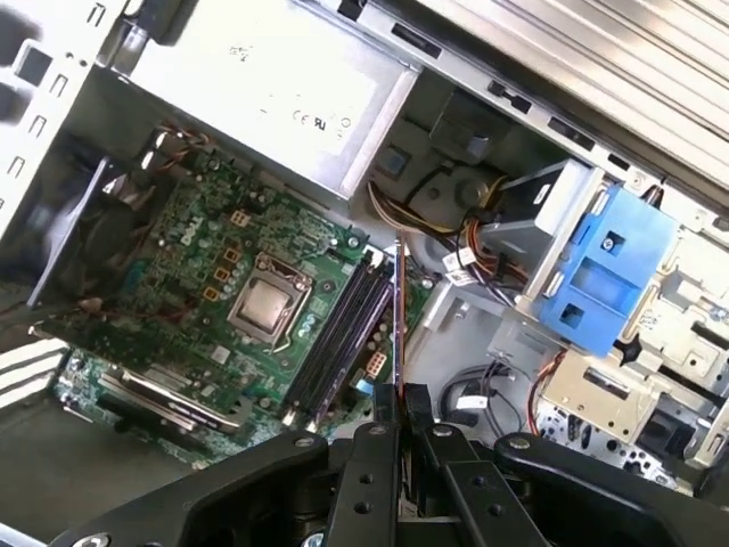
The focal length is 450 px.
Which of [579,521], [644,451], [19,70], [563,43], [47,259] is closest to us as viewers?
[579,521]

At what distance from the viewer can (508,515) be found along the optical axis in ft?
0.260

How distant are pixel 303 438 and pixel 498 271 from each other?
0.289 m

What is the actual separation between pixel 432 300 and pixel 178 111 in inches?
9.68

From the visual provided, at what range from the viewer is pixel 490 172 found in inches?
15.31

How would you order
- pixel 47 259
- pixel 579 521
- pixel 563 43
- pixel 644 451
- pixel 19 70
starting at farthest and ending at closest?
pixel 19 70, pixel 644 451, pixel 47 259, pixel 563 43, pixel 579 521

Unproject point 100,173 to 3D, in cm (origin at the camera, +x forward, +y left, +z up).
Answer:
(23.1, 13.7, 5.4)

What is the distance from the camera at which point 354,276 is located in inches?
14.87

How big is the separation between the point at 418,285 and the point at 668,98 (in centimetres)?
21.8

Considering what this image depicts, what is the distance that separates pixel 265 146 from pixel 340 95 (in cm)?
4.7

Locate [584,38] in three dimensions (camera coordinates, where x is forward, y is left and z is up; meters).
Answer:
(0.217, -0.107, 0.117)

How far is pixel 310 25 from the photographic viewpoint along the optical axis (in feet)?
0.755

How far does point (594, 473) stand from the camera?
96mm

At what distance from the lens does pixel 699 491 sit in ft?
0.808

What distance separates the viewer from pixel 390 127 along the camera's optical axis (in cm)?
23.6

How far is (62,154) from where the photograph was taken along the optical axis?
229mm

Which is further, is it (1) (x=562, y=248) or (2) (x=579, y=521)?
(1) (x=562, y=248)

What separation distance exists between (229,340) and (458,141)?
9.92 inches

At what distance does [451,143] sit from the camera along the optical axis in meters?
0.241

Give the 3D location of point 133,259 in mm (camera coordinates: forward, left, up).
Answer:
(328, 170, 14)

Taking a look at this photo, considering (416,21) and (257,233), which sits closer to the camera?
(416,21)

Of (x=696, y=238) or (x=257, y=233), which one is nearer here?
(x=696, y=238)

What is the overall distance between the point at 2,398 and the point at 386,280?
0.298 m
